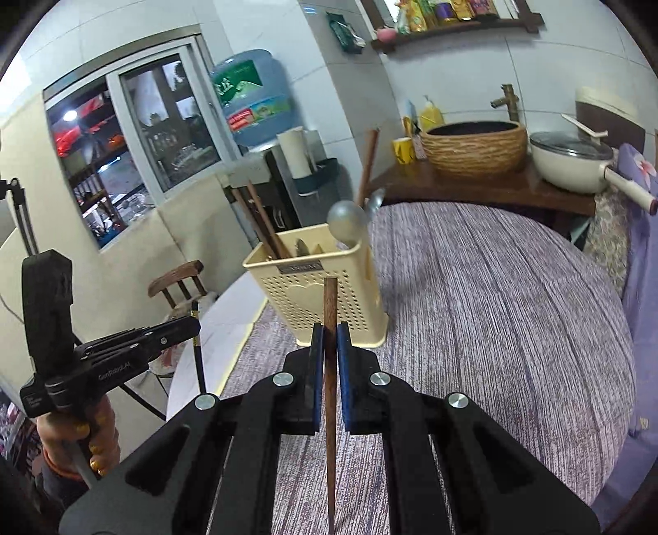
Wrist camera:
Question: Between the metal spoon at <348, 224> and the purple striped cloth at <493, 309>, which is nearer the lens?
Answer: Closer: the metal spoon

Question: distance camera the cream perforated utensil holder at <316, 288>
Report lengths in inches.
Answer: The camera is 10.8 inches from the cream perforated utensil holder at <316, 288>.

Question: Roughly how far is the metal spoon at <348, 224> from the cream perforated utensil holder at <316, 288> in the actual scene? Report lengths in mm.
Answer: My estimate is 85 millimetres.

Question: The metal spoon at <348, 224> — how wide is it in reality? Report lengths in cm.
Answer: Around 3.6 centimetres across.

